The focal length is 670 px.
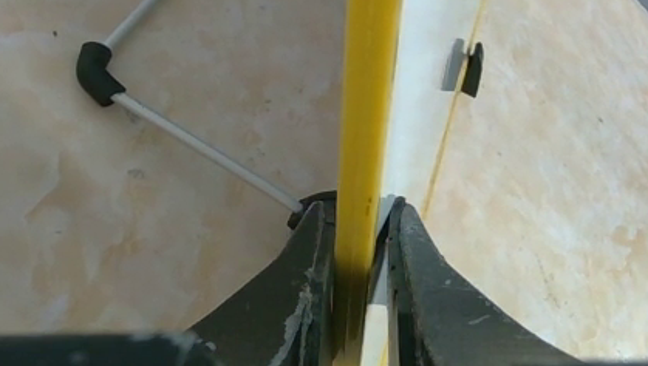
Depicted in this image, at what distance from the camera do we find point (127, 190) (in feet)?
0.791

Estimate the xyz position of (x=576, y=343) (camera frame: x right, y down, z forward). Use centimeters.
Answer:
(13.9, 8.8, 36.5)

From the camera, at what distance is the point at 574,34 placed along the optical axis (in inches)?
21.94

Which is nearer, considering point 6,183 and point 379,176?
point 379,176

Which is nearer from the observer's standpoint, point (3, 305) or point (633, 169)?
point (3, 305)

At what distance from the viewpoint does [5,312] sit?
0.202m

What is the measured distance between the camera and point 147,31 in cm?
27.7

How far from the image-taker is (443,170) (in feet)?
1.183

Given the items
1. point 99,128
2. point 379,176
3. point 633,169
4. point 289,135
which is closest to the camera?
point 379,176

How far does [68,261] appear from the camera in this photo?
21.9cm

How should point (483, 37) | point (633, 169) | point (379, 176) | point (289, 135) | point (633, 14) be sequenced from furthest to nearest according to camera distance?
1. point (633, 14)
2. point (633, 169)
3. point (483, 37)
4. point (289, 135)
5. point (379, 176)

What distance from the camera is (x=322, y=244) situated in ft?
0.399

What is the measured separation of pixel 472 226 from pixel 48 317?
0.219 m

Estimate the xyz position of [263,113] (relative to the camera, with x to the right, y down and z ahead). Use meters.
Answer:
(-0.026, -0.031, 0.296)

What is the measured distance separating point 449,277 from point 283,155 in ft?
0.632

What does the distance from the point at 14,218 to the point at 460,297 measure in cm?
16.4

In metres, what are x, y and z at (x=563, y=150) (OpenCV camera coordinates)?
(0.166, -0.023, 0.453)

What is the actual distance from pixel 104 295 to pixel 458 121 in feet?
0.773

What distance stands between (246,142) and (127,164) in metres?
0.055

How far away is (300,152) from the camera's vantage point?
0.985ft

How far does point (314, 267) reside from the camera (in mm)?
110

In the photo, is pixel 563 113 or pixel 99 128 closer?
pixel 99 128

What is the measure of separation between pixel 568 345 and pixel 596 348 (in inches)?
1.04
